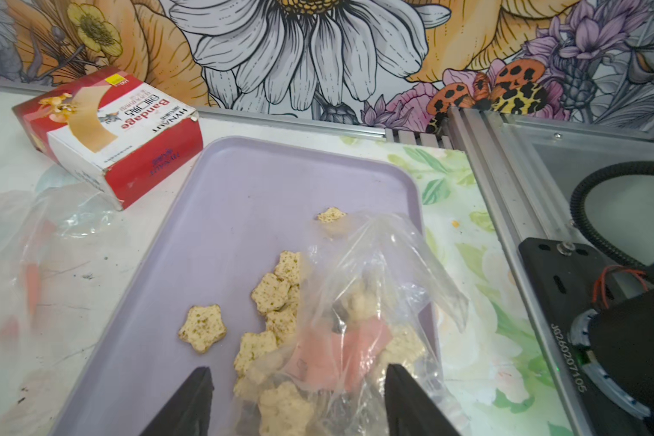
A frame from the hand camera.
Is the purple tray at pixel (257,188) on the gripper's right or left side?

Left.

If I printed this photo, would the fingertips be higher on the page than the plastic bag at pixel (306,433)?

Yes.

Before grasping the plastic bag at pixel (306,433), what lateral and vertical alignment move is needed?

Right 0.1 in, then down 3.3 in.

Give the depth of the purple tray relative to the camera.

11.3 in.

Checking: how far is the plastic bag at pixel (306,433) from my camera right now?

6.3 in.

